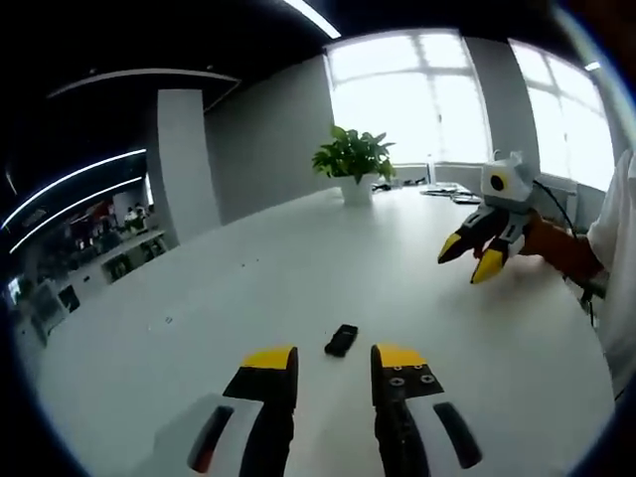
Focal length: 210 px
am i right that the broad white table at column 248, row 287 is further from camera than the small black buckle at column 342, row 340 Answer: yes
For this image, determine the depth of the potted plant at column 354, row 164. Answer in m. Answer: 0.802 m
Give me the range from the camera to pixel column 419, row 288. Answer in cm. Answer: 26.1 cm
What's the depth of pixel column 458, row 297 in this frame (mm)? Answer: 224 mm
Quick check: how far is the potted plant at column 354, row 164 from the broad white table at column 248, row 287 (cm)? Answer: 66.8 cm
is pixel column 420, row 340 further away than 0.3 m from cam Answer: no
